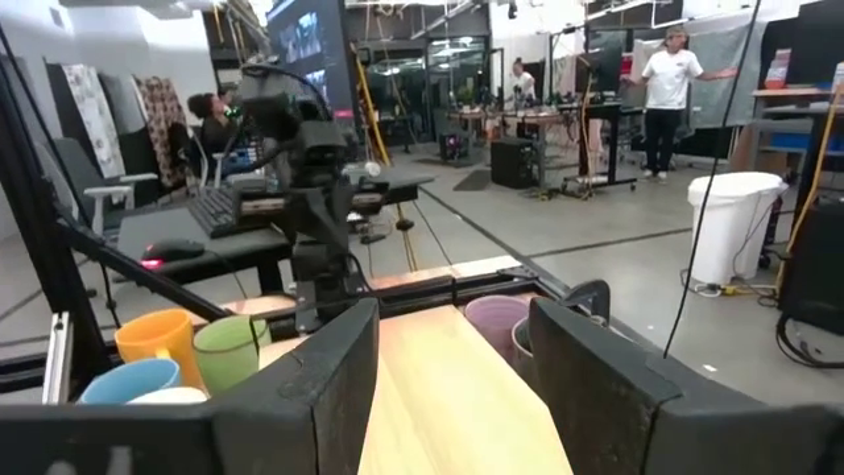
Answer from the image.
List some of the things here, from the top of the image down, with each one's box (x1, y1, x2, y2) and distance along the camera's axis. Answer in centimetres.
large black monitor: [266, 0, 357, 127]; 114.2 cm
large black monitor: [575, 29, 626, 92]; 449.5 cm
gray office chair: [36, 137, 158, 235]; 274.1 cm
white trash bin: [688, 172, 787, 285]; 230.9 cm
black computer mouse: [142, 239, 204, 263]; 90.1 cm
purple cup: [464, 296, 529, 363]; 53.3 cm
orange mug: [115, 309, 204, 389]; 58.6 cm
green cup: [194, 315, 272, 396]; 48.2 cm
blue cup: [79, 359, 181, 404]; 47.1 cm

